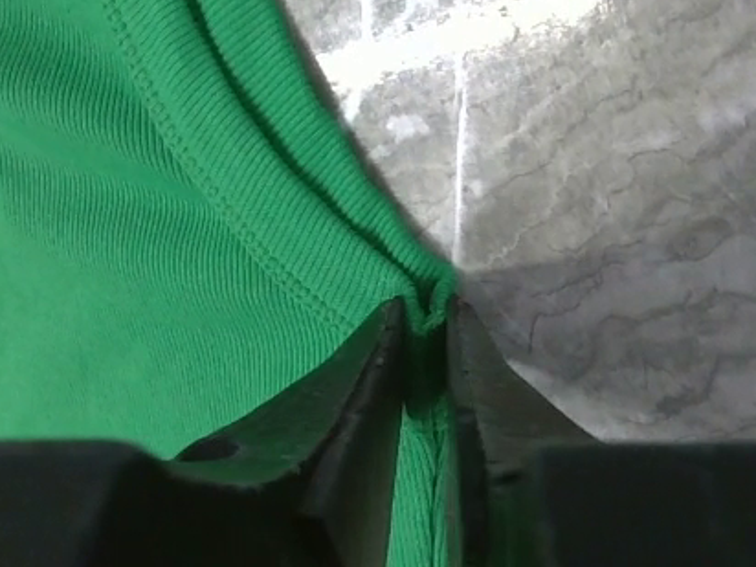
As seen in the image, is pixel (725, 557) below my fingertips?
yes
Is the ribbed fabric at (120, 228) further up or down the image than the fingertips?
up
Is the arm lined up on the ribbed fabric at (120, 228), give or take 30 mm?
no
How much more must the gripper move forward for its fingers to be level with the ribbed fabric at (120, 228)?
0.036 m
